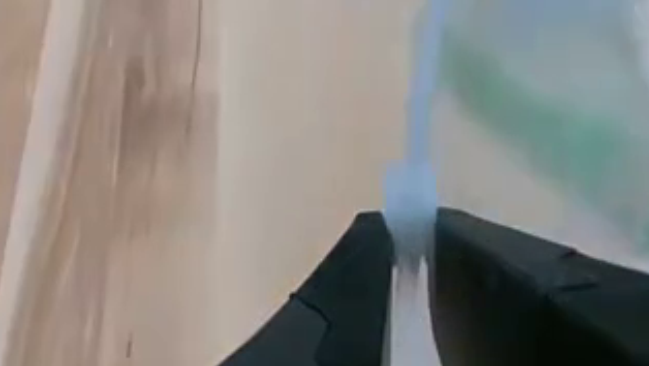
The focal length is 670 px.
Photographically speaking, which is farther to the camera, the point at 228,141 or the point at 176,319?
the point at 228,141

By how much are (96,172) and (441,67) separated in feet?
0.503

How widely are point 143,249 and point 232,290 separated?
1.62 inches

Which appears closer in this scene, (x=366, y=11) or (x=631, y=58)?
(x=631, y=58)

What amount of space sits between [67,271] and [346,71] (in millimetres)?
141

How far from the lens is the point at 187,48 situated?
0.310 metres

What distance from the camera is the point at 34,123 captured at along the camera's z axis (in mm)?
302

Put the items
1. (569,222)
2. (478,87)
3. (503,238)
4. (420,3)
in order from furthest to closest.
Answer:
(420,3)
(478,87)
(569,222)
(503,238)

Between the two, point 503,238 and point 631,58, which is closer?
point 503,238

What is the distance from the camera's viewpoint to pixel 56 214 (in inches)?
10.97

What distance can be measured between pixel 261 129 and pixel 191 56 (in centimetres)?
5.5

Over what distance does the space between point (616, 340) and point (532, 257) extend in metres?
0.025

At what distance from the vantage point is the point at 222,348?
24.6 centimetres

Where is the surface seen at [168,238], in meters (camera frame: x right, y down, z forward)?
(-0.061, 0.021, 0.268)

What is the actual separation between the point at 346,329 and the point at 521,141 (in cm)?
21.6

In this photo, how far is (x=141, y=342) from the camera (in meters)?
0.250

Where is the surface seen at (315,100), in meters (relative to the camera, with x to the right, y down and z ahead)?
(-0.004, -0.036, 0.288)

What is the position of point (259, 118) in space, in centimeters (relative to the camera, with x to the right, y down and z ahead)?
(-2.8, -2.8, 28.8)

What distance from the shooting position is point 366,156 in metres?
0.273

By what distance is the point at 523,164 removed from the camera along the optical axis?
0.262 meters

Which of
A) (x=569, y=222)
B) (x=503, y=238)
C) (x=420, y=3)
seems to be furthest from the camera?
(x=420, y=3)

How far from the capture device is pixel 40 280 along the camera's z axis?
26.6 centimetres

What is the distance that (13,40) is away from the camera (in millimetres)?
326
